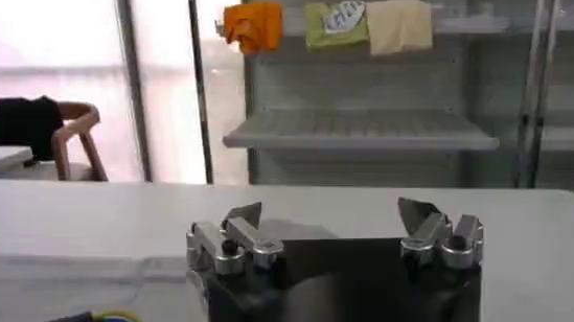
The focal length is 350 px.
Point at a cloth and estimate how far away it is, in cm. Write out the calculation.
Location: (397, 18)
Endpoints: (368, 29), (431, 23)
Apparent size = sqrt((431 - 368)^2 + (29 - 23)^2) = 63 px
Real size ≈ 19.0 cm
Distance from the camera = focal length * real size / apparent size = 350 * 19.0 / 63 = 105.6 cm
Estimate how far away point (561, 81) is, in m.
1.34
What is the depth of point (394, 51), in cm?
104.7
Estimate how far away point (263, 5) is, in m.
1.06
